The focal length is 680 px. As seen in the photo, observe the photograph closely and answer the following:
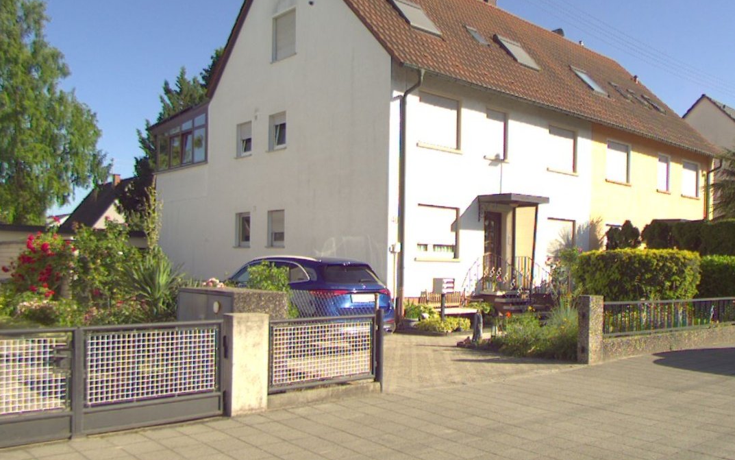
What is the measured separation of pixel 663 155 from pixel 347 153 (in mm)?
14049

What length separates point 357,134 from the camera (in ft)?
55.7

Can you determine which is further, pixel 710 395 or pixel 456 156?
pixel 456 156

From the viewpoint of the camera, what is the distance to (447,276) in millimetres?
17210

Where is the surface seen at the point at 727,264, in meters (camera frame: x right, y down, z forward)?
(8.86, 0.85, 16.91)

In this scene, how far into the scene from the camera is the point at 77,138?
3962 cm

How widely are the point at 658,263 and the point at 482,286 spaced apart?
4.46 m

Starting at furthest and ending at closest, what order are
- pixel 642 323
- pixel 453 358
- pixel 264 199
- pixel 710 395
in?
1. pixel 264 199
2. pixel 642 323
3. pixel 453 358
4. pixel 710 395

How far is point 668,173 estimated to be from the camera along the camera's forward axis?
84.2 feet

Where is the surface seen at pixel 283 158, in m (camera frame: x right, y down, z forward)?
(-2.38, -1.92, 19.32)

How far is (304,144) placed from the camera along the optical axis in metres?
18.6

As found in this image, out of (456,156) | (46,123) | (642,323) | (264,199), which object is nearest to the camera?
(642,323)

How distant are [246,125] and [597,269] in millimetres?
11094

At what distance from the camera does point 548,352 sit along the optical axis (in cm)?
1127

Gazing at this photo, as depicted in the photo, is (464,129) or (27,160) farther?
(27,160)

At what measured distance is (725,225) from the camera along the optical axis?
19248 mm

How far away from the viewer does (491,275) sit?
18036 millimetres

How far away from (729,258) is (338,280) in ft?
36.4

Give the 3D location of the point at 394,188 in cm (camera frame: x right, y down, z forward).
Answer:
(64, -92, 1609)

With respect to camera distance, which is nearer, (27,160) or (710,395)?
(710,395)

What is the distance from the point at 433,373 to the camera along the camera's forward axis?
9283mm

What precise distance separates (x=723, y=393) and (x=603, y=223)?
14.7 metres

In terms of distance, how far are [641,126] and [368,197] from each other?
11.3 meters
